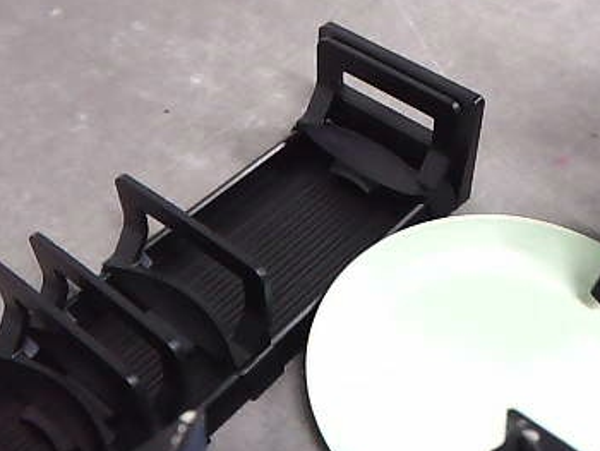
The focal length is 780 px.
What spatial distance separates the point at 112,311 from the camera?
0.373 m

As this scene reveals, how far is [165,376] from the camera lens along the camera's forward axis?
14.27 inches

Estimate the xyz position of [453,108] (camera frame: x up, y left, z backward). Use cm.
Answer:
(6.6, -8.6, -43.9)

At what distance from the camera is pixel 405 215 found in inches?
18.20

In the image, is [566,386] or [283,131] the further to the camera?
[283,131]

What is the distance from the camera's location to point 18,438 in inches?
15.26

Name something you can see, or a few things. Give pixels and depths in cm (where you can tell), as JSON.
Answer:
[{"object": "pale green plate", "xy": [480, 366], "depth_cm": 40.9}, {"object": "black plate rack", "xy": [223, 263]}]

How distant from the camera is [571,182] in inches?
19.59

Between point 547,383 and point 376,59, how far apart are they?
0.699ft

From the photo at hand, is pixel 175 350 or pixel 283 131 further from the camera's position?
pixel 283 131

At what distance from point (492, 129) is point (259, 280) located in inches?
9.58

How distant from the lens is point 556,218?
478mm

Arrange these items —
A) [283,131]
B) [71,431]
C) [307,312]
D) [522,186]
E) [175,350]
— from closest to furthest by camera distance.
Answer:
[175,350]
[71,431]
[307,312]
[522,186]
[283,131]

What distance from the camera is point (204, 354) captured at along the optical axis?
398 mm

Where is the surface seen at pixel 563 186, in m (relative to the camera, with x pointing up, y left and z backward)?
(0.026, -0.170, -0.496)

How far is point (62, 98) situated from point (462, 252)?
1.029 feet

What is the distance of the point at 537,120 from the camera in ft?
1.769

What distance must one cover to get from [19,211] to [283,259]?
175 mm
